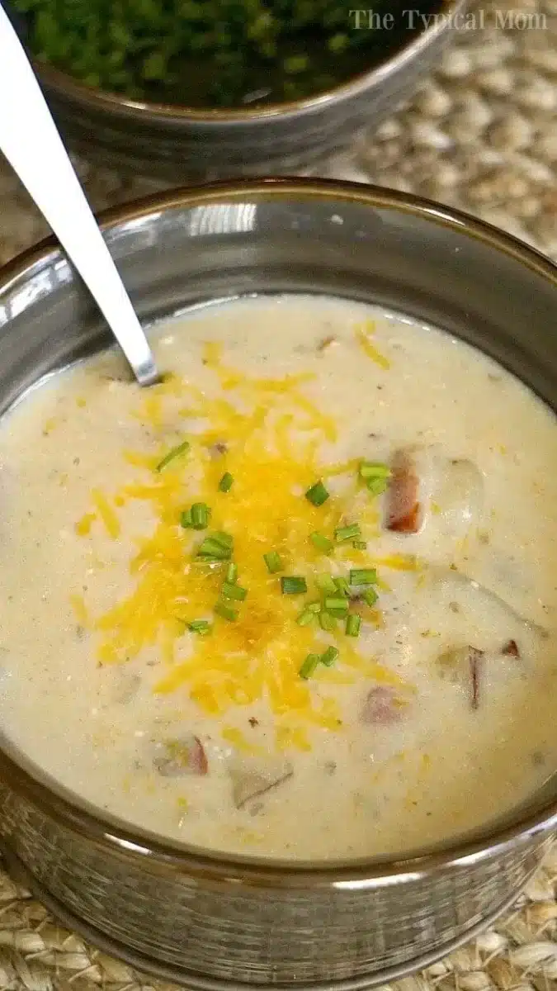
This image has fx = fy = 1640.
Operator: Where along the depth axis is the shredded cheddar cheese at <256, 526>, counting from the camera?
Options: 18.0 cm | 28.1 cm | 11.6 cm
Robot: 28.1 cm
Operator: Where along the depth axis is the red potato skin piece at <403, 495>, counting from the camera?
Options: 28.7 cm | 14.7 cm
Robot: 28.7 cm
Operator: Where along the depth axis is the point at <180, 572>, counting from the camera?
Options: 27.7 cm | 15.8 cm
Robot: 27.7 cm
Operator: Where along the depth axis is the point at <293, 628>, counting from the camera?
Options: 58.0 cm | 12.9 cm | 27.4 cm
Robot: 27.4 cm
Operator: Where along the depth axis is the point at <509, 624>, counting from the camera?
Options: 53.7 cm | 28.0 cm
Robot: 28.0 cm
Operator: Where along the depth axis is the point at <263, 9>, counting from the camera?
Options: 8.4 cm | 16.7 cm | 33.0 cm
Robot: 33.0 cm
